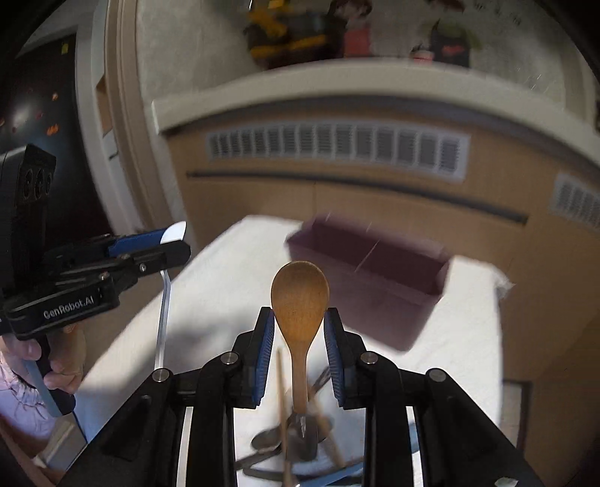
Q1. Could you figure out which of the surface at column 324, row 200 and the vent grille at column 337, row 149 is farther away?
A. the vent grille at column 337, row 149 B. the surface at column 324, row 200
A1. B. the surface at column 324, row 200

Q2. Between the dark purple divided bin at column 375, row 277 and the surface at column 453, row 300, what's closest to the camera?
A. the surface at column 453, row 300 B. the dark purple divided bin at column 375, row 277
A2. B. the dark purple divided bin at column 375, row 277

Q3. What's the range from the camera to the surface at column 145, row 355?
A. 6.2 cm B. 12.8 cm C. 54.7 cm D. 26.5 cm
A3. D. 26.5 cm

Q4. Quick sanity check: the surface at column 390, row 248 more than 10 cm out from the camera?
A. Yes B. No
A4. A. Yes

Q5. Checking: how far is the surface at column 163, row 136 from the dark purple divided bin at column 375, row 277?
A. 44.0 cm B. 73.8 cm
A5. B. 73.8 cm

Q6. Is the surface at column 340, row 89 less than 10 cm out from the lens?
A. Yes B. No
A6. B. No

